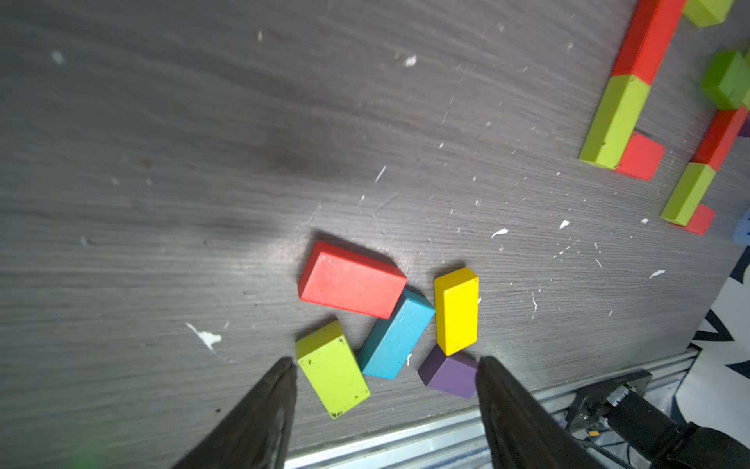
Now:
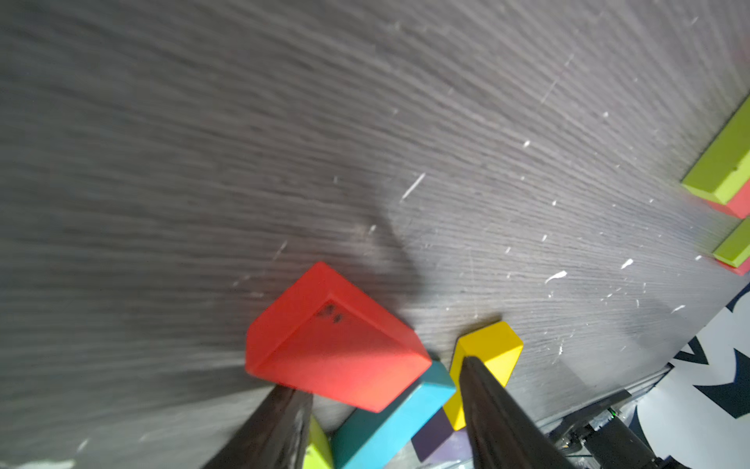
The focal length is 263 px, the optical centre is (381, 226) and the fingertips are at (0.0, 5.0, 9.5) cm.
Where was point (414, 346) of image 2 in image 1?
[397, 270]
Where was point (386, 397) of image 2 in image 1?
[382, 307]
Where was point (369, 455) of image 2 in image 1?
[382, 359]
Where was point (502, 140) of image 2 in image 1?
[425, 145]
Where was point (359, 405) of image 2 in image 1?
[365, 311]
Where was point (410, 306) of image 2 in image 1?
[392, 249]
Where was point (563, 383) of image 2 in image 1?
[556, 345]
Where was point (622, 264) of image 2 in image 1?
[559, 225]
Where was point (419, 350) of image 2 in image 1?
[398, 275]
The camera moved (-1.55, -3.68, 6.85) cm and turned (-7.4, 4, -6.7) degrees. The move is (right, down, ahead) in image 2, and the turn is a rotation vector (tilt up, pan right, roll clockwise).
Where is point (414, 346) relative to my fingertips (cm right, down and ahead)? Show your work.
In image 1: (397, 270)
Lens distortion: small
Without the rotation = (397, 270) rotated by (7.4, -4, 6.7) degrees = (375, 236)
Parallax in y = 236 − 346 = -110 px
Pixels from centre = 236 − 226 = 10 px
Depth = (focal length × move down − pixels from centre × move ahead) ÷ parallax = (263 × (-3.68) − 10 × 6.85) ÷ (-110) = (-967.84 − 68.5) ÷ (-110) = -1036.34 ÷ (-110) = 9.4 cm
Right of the camera ≈ 1.2 cm
Down from the camera ≈ 4.0 cm
Offset = (right, down, depth) − fingertips = (1.2, 4.0, 9.4) − (0.0, 5.0, 9.5) = (1.2, -1.0, -0.1) cm
Between the fingers? yes
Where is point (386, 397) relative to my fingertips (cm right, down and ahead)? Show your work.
In image 1: (382, 307)
Lens distortion: small
Without the rotation = (382, 307) rotated by (7.4, -4, 6.7) degrees = (357, 270)
Parallax in y = 270 − 397 = -127 px
Pixels from centre = 270 − 226 = 44 px
Depth = (focal length × move down − pixels from centre × move ahead) ÷ parallax = (263 × (-3.68) − 44 × 6.85) ÷ (-127) = (-967.84 − 301.4) ÷ (-127) = -1269.24 ÷ (-127) = 10.0 cm
Right of the camera ≈ 0.2 cm
Down from the camera ≈ 6.1 cm
Offset = (right, down, depth) − fingertips = (0.2, 6.1, 10.0) − (0.0, 5.0, 9.5) = (0.2, 1.1, 0.5) cm
Between the fingers? maybe
